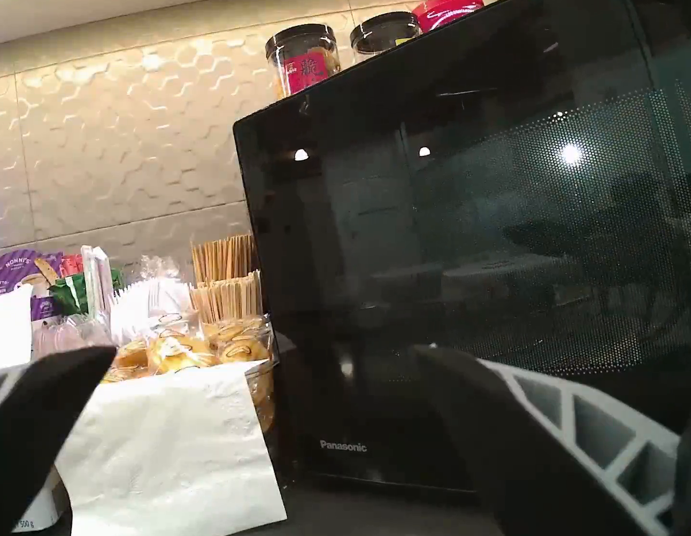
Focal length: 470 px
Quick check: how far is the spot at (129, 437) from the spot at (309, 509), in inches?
About 5.7 inches.
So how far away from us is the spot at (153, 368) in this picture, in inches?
About 15.6 inches.
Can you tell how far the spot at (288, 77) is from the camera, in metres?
About 0.584 metres.
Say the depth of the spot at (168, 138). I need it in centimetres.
About 72.6 centimetres.
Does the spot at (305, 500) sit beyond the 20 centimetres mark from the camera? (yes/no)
Yes.
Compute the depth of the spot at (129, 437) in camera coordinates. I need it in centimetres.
About 33.2 centimetres.
